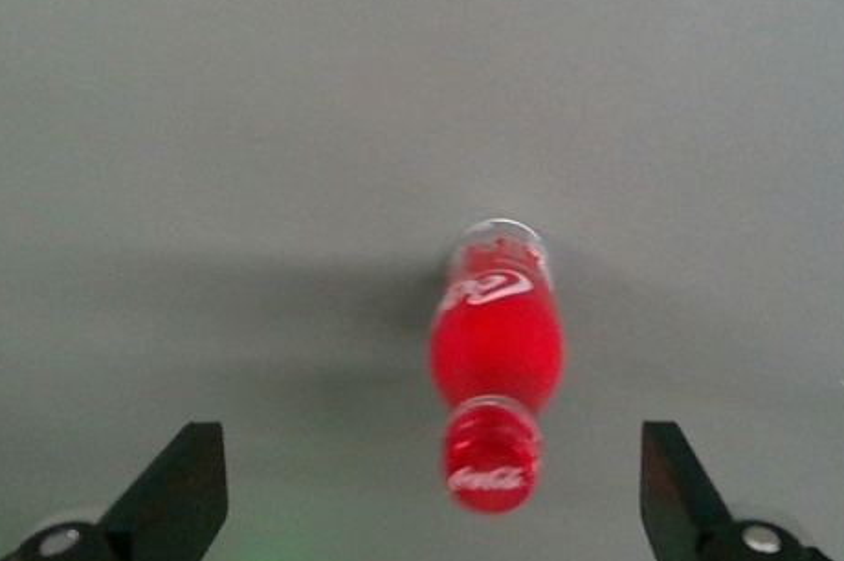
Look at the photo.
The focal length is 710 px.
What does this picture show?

It shows a red Coca-Cola bottle with a red cap on a plain gray surface, between the two dark fingers of a gripper.

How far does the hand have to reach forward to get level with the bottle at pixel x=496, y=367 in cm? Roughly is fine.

Around 9 centimeters.

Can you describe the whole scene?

A bottle with a red label and a red cap, both with white lettering, is on a plain gray surface. Two dark gripper fingers come in from the lower left and lower right corners. Soft shadows fall across the surface around the bottle, and nothing else stands out nearby.

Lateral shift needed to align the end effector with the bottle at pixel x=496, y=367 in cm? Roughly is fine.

2 centimeters right.

